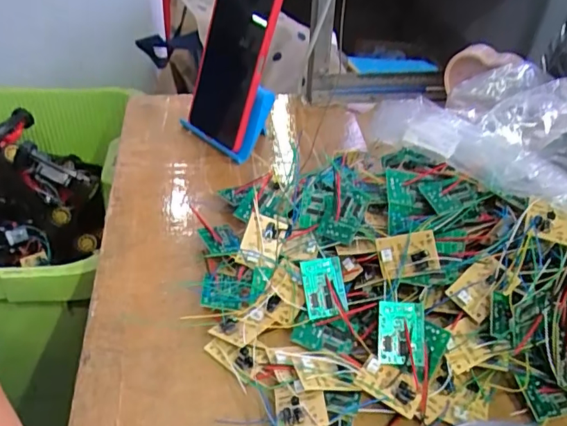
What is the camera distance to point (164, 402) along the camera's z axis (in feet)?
1.054

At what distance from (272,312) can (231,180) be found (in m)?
0.189

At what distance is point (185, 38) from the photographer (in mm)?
664

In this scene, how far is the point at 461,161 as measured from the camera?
397mm

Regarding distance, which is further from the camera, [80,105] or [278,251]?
[80,105]

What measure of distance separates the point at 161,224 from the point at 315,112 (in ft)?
0.851

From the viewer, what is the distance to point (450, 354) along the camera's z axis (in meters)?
0.338

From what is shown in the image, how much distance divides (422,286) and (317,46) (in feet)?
1.094

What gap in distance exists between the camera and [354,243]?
0.396 m

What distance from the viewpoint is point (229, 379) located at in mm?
339

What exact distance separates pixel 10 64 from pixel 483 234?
97.3 centimetres

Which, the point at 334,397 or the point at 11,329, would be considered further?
the point at 11,329

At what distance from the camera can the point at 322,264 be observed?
366mm

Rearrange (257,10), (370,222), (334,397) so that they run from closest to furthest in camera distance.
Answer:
(334,397), (370,222), (257,10)

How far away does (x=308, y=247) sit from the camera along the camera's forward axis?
15.77 inches

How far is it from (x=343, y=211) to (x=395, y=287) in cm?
7.0

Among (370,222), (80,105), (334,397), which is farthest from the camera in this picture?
(80,105)

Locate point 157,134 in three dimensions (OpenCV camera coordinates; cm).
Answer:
(-13.9, -8.7, 57.3)

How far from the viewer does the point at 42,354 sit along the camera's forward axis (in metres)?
0.557

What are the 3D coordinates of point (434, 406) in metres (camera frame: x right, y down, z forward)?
(0.094, 0.121, 0.325)

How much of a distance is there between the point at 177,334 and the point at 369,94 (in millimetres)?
408

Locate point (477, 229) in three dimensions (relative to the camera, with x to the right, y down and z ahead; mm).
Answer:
(139, 12, 372)
